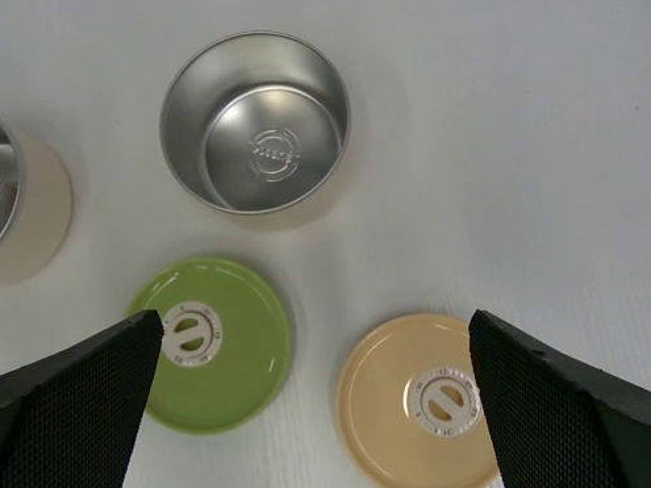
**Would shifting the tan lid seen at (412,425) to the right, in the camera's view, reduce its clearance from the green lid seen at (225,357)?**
No

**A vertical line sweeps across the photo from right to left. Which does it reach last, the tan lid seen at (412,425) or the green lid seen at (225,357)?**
The green lid

